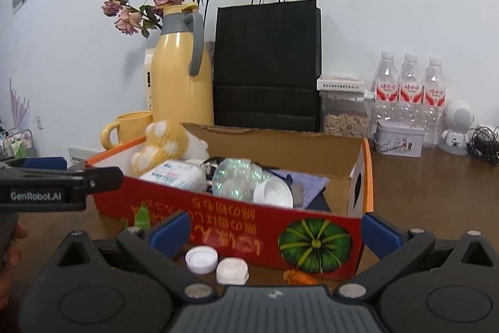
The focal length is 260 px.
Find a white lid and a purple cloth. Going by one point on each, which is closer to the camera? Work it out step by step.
White lid: at (273, 192), depth ≈ 24.7 cm
Purple cloth: at (311, 179), depth ≈ 31.3 cm
Compare the depths: 24.7 < 31.3
Closer to the camera: white lid
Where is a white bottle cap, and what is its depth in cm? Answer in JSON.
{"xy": [201, 259], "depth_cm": 21.6}
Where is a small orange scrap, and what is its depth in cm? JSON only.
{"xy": [299, 277], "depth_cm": 19.9}
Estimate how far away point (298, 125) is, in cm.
58.8
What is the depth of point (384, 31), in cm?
57.6
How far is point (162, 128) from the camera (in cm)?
33.8
